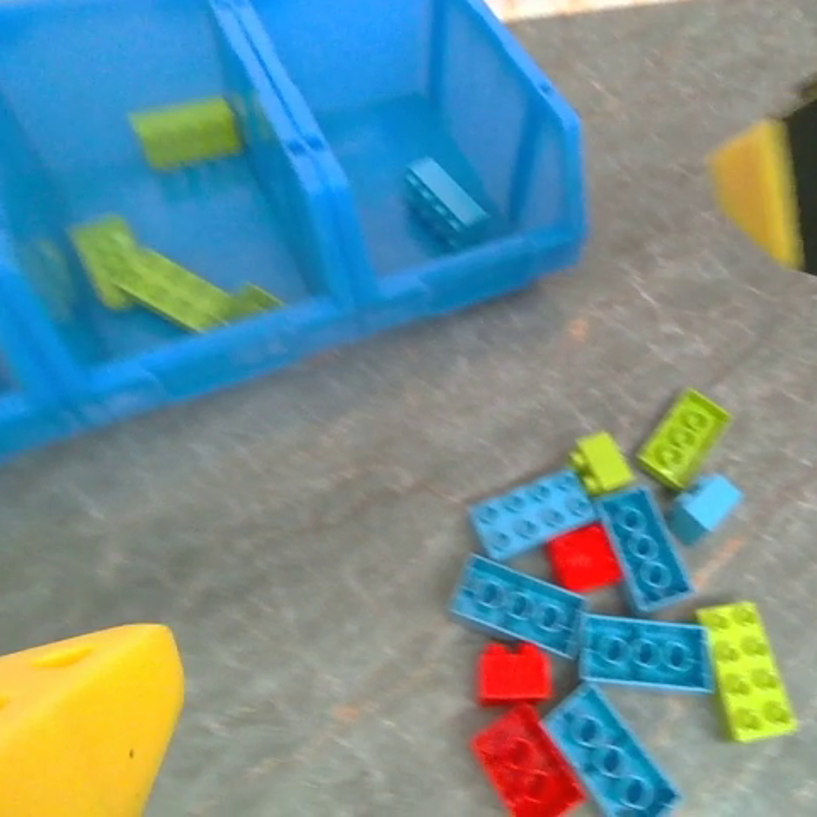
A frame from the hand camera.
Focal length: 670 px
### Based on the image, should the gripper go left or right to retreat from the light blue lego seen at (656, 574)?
left

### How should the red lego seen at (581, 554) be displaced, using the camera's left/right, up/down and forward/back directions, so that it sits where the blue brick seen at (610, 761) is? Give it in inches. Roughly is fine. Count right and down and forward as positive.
+0, +3, -2

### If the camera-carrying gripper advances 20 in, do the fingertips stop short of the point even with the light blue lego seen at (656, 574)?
No.

